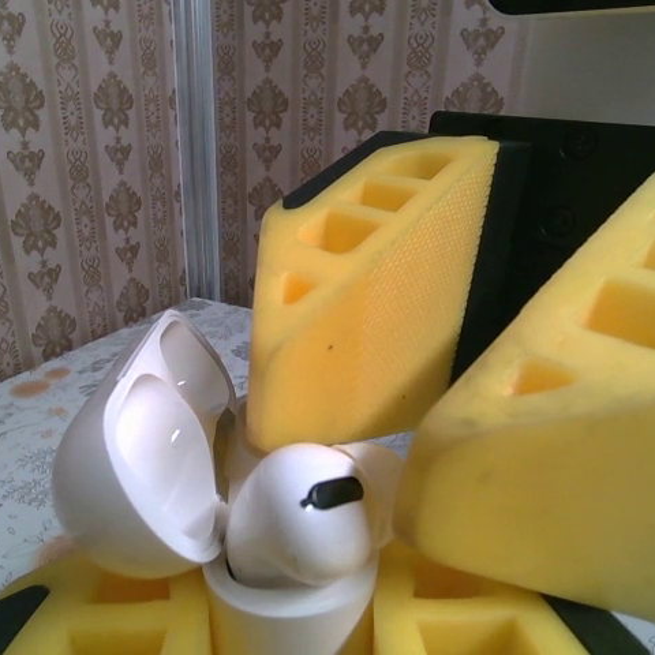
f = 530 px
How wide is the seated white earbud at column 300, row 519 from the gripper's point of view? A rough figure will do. It's about 2 centimetres across.
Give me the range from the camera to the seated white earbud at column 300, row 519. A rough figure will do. The seated white earbud at column 300, row 519 sits about 6 centimetres away.
